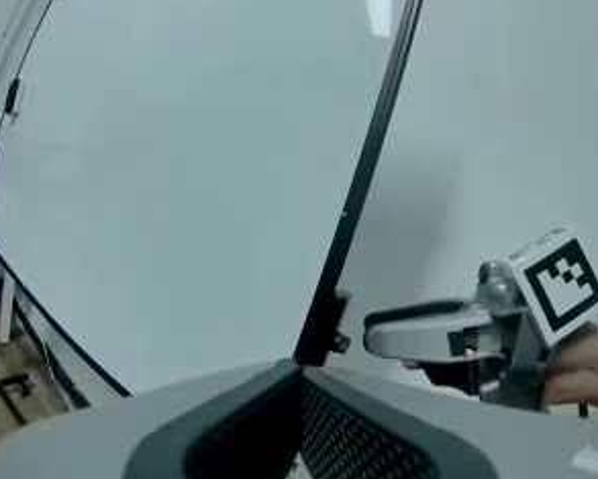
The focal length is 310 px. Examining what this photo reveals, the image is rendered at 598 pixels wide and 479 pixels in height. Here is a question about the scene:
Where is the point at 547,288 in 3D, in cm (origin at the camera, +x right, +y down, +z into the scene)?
(17.1, 3.6, 17.7)

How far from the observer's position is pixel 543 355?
6.91 inches

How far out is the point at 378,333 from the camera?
0.23 meters

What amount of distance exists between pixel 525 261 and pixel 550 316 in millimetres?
42

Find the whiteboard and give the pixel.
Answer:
(198, 147)

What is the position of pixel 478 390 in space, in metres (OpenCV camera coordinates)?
(0.142, 0.122, 0.213)

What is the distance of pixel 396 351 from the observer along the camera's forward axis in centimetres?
22.5

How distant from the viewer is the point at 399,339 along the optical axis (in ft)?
0.73

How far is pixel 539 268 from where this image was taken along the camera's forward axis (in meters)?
0.18

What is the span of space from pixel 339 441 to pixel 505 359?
186 mm

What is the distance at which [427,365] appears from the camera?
0.24 metres

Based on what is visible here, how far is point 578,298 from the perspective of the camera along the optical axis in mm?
170

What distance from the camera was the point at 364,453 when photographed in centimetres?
7.4

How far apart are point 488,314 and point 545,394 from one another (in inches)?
3.59
